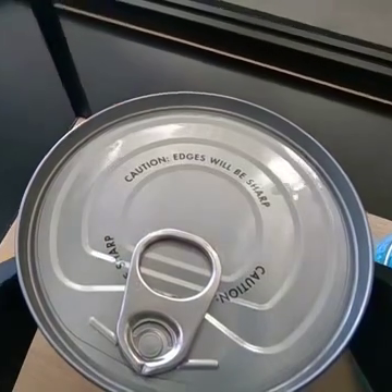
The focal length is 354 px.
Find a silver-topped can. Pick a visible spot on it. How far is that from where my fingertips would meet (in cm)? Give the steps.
Where the fingertips would meet: at (186, 261), depth ~ 11.0 cm
Silver-topped can: at (183, 272), depth ~ 7.8 cm
Forward = object depth - fingertip depth = 7.8 - 11.0 = -3.2 cm
Right of the fingertips ~ -0.3 cm
Down from the fingertips ~ -0.3 cm
Distance = sqrt(forward**2 + right**2 + down**2) = sqrt((-3.2)**2 + (-0.3)**2 + (-0.3)**2) = 3.2 cm
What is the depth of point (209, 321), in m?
0.073
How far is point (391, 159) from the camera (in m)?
0.214
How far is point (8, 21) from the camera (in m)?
0.291
